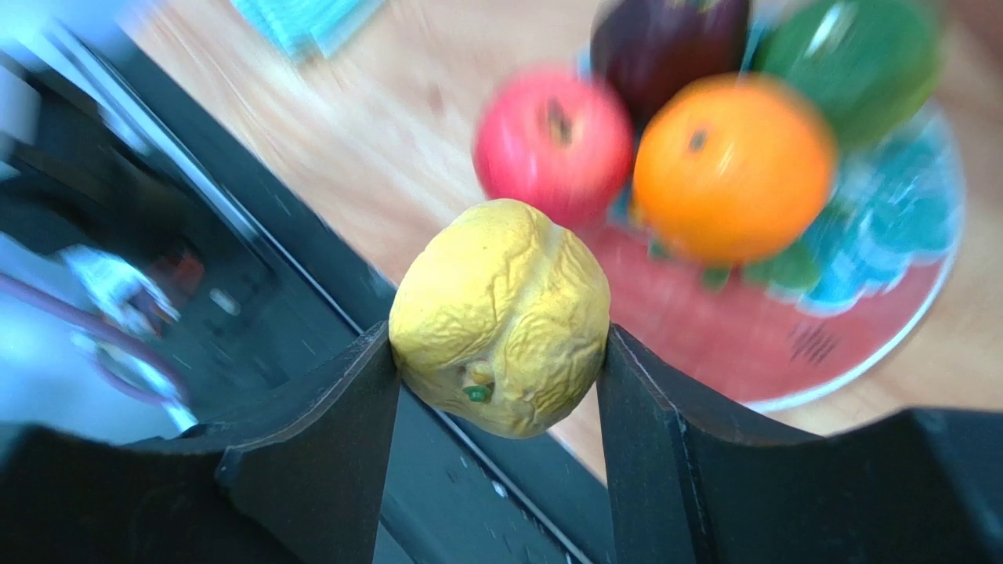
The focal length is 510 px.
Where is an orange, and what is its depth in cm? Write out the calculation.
Location: (736, 153)
Opposite edges: (666, 104), (799, 237)
Size in the image = √((799 − 666)² + (237 − 104)²) = 188 px
True size ≈ 7.5 cm
Distance from the camera = focal length × true size / size in the image = 510 × 7.5 / 188 = 20.3 cm
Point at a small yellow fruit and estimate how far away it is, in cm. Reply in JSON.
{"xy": [499, 312], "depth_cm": 12.3}
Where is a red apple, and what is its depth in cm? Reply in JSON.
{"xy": [555, 131], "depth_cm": 22.8}
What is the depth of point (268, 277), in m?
0.353
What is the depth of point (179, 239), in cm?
35.6
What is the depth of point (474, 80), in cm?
35.2
